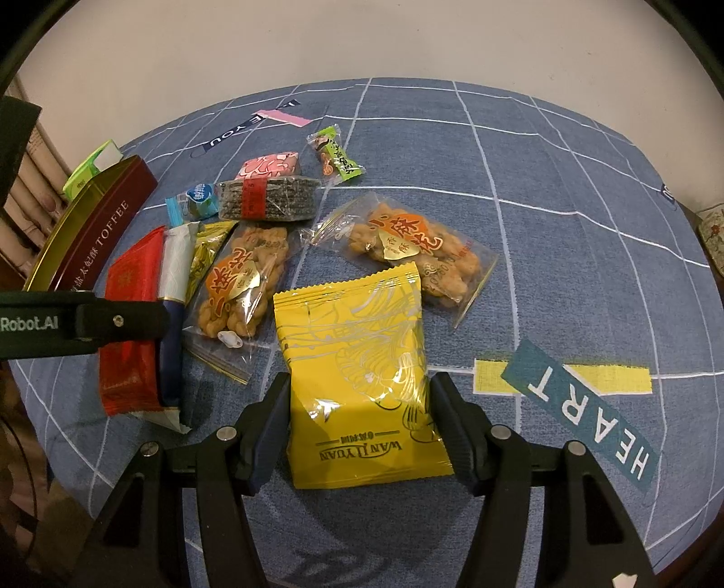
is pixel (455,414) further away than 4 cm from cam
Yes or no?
Yes.
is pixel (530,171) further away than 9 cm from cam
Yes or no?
Yes.
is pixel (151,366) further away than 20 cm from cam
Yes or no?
No.
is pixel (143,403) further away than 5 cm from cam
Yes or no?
Yes.
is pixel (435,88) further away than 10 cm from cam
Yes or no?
Yes.
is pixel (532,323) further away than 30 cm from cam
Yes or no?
No.
